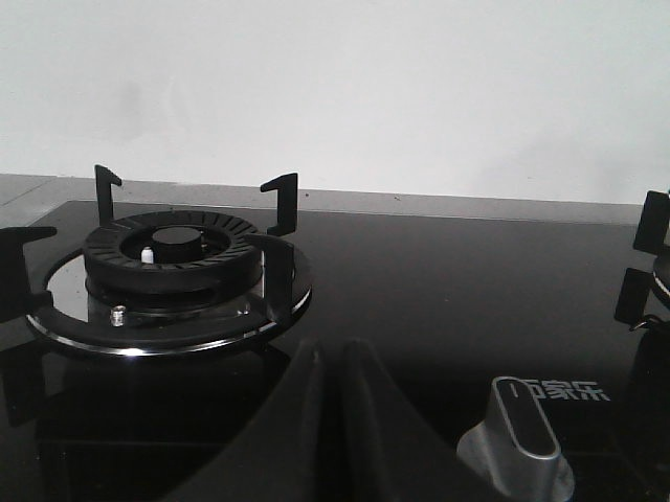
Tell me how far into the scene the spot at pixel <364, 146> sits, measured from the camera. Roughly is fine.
I'd estimate 588 mm.

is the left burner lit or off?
No flame is visible on it, so it looks off.

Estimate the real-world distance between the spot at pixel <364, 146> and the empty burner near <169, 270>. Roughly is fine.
About 341 mm.

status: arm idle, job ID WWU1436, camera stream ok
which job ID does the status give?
WWU1436

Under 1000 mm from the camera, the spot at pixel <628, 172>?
Yep.

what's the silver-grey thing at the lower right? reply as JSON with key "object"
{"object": "stove knob"}

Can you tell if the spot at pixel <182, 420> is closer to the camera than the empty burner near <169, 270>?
Yep.

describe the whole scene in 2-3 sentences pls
A black gas cooktop with a shiny surface sits in front of a plain white wall. A burner with upright pan supports is on the left, part of another shows at the right edge, and a silver-grey knob is at the lower right next to some Chinese lettering. Dark, blurry shapes show at the bottom centre.

